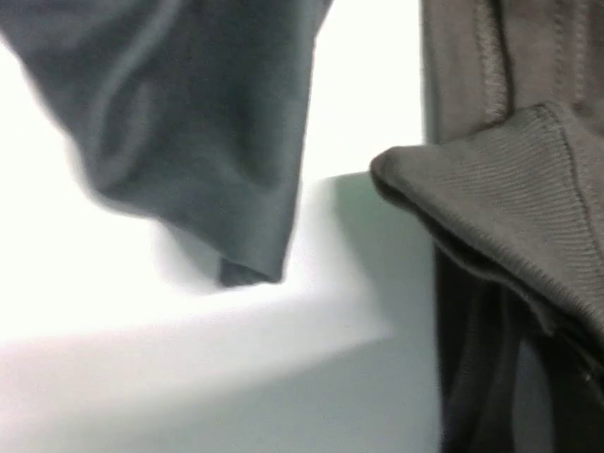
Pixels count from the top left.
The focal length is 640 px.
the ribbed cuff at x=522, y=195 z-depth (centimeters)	14.9
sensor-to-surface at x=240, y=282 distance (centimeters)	16.5
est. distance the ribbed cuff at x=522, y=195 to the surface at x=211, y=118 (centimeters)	7.7
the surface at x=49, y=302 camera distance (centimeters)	16.3
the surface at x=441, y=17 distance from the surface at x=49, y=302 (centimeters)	12.4
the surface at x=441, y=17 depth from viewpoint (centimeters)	16.6
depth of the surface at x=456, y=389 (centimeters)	17.0
